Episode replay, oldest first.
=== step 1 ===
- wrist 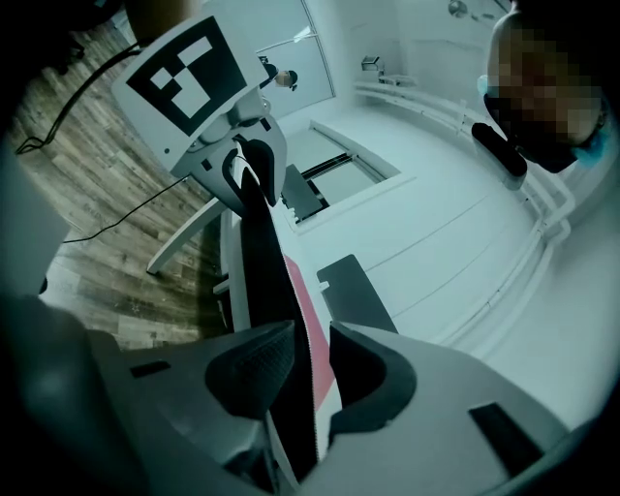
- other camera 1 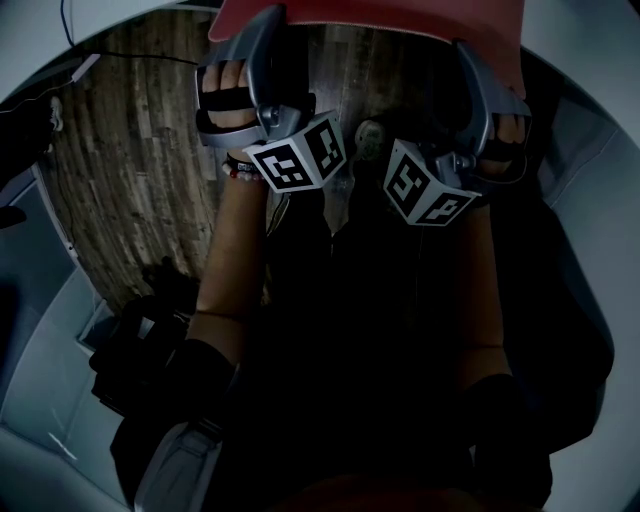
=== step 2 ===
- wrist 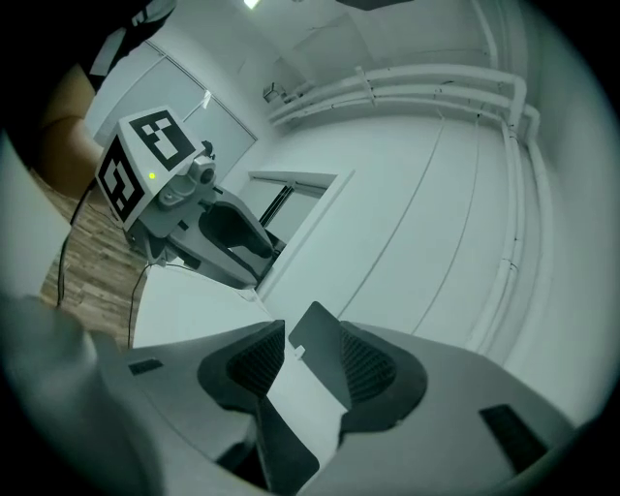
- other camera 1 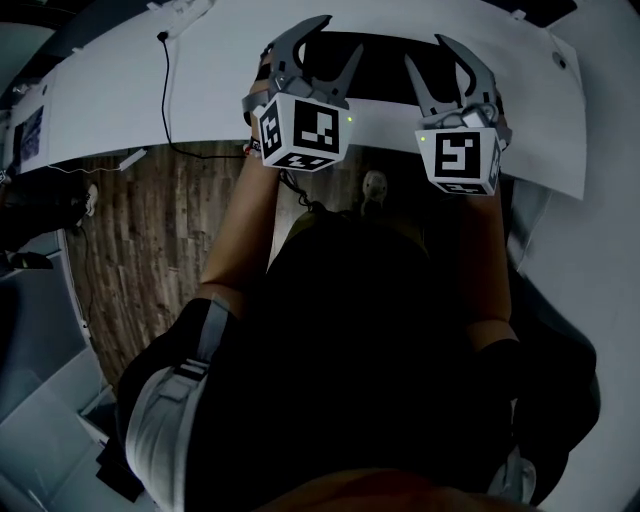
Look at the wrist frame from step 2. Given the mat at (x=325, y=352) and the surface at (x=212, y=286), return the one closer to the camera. The mat at (x=325, y=352).
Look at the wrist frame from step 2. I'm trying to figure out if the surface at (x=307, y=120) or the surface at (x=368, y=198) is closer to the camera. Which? The surface at (x=368, y=198).
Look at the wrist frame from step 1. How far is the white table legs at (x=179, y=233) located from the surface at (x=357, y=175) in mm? About 1738 mm.
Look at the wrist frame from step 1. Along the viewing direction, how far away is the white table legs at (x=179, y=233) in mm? About 543 mm.
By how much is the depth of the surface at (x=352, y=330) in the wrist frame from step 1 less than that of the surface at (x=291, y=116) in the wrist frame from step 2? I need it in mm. 1932 mm.
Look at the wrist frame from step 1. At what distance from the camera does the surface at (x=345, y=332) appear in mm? About 89 mm.
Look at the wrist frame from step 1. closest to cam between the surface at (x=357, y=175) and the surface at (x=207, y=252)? The surface at (x=207, y=252).
